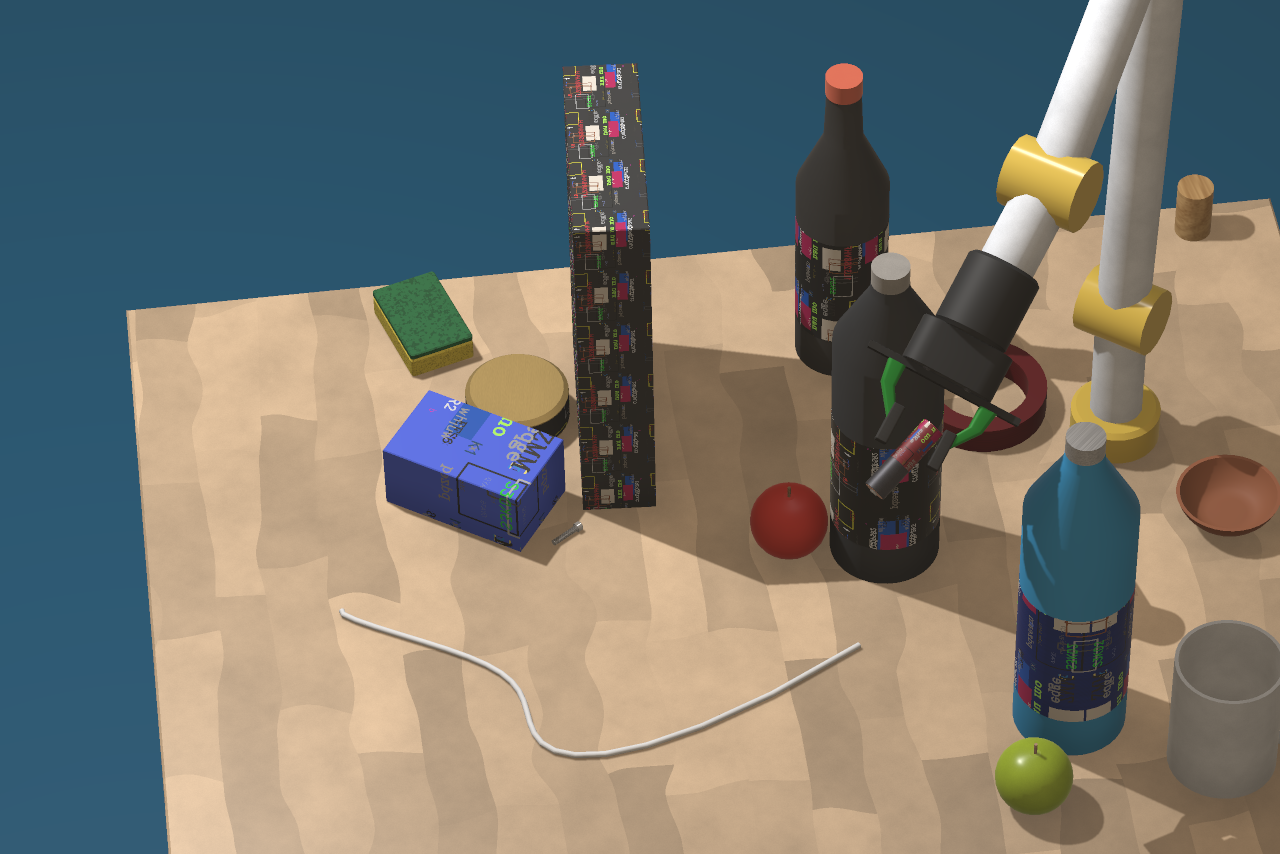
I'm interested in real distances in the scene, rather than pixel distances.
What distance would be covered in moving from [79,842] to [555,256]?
868mm

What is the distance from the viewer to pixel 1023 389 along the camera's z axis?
14.338 ft

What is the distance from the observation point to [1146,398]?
4.317 meters

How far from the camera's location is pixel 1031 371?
435.6 cm

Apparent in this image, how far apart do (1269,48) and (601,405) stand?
1568 mm

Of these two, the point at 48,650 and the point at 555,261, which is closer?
the point at 48,650

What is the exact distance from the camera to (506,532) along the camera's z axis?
167.32 inches

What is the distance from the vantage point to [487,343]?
4.423 metres

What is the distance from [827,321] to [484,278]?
1.036 feet

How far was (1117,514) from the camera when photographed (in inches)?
154.88

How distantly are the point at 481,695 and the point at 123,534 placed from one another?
1.028m

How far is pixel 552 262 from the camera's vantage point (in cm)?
535.5

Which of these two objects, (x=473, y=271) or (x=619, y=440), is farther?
(x=473, y=271)

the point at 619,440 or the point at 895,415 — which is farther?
the point at 619,440

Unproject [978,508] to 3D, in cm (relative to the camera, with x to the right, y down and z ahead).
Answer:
(27.3, 6.6, 428.3)

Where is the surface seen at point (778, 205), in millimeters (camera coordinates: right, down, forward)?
(141, -226, 5407)

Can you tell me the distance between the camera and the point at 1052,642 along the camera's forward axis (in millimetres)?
4013
